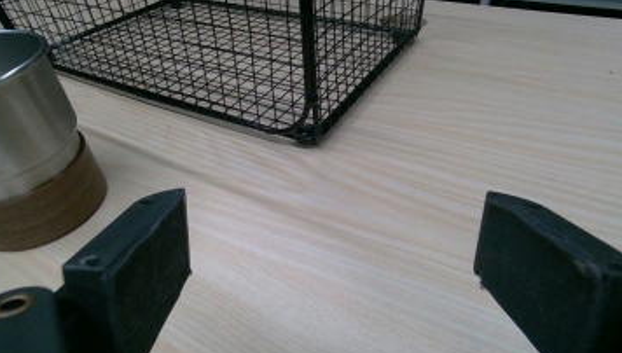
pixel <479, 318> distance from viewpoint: 15.2 cm.
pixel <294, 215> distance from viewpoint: 19.8 cm.
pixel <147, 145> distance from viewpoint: 24.9 cm.
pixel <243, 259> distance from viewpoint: 17.7 cm.
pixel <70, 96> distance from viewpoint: 30.3 cm.
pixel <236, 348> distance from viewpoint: 14.5 cm.
